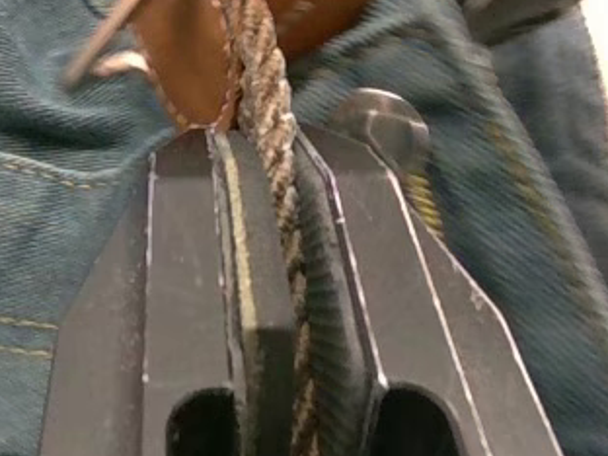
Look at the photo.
How far is the surface at (145, 283) away from the surface at (423, 363)? No need to be exact.
Answer: Roughly 22 millimeters
How far from the camera would you say the surface at (330, 443) is? No need to be exact.
Answer: Roughly 65 millimeters
The surface at (423, 363) is less than 130 millimeters from camera, true? Yes or no?
Answer: Yes
Straight-line distance, the surface at (404, 69) to the surface at (316, 312)? No need to be exact.
Answer: Roughly 66 millimeters
For this image, determine the depth of the surface at (246, 443). No need to be exact.
Answer: Roughly 62 millimeters
Please report the distance between the lens and the surface at (316, 312). No need to be exact.
Answer: Roughly 67 millimeters
Depth of the surface at (145, 283) from the viewer? No need to be exact.
Answer: Roughly 62 millimeters
the depth at the surface at (176, 98)? No need to be exact.
Answer: Roughly 106 millimeters
